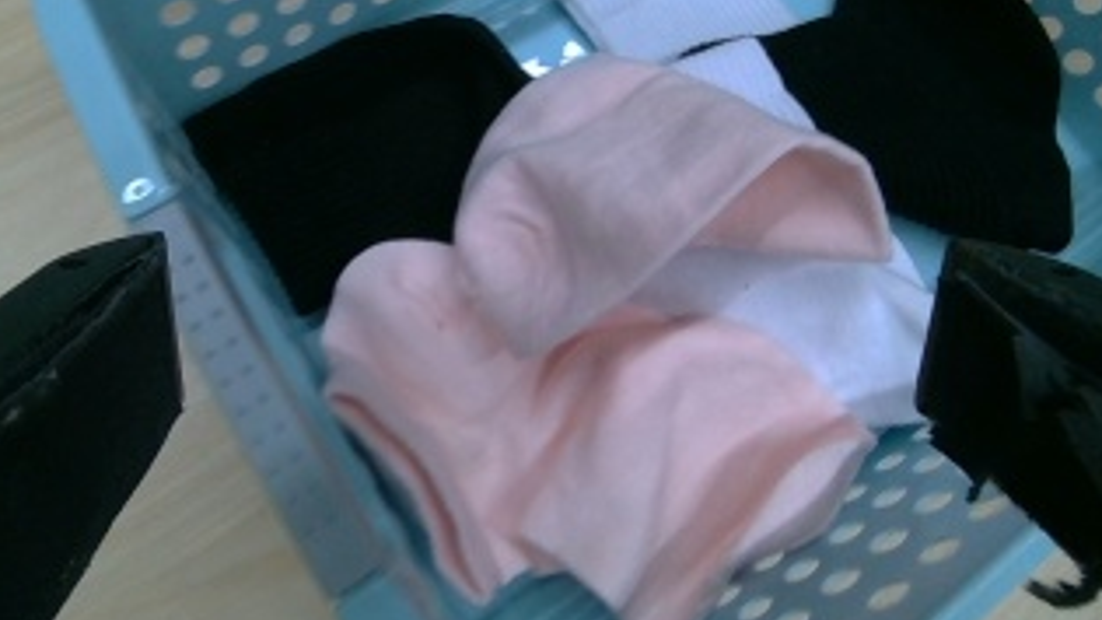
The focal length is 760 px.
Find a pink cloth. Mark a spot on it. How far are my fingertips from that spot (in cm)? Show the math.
Where the fingertips would meet: pixel (544, 271), depth ≈ 11.4 cm
Pink cloth: pixel (613, 380), depth ≈ 19.6 cm
Ahead = object depth - fingertip depth = 19.6 - 11.4 = 8.2 cm
Right of the fingertips ≈ 2.5 cm
Down from the fingertips ≈ 3.3 cm
Distance = √(ahead² + right² + down²) = √(8.2² + 2.5² + 3.3²) = 9.2 cm
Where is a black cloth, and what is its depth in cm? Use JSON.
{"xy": [351, 145], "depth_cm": 23.4}
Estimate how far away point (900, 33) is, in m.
0.27
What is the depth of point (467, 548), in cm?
18.1
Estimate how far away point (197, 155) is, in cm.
22.1
